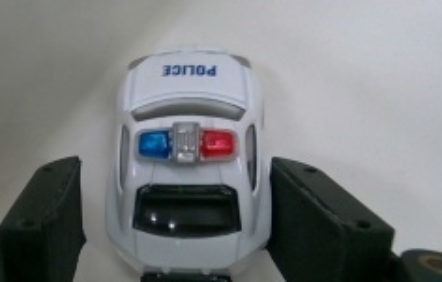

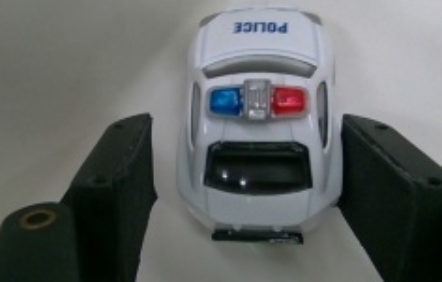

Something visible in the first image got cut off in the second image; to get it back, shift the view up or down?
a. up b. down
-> a.
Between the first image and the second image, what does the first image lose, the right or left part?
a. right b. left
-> b.
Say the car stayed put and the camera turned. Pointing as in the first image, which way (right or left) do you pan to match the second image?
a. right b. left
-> b.
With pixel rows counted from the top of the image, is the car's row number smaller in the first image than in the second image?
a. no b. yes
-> a.
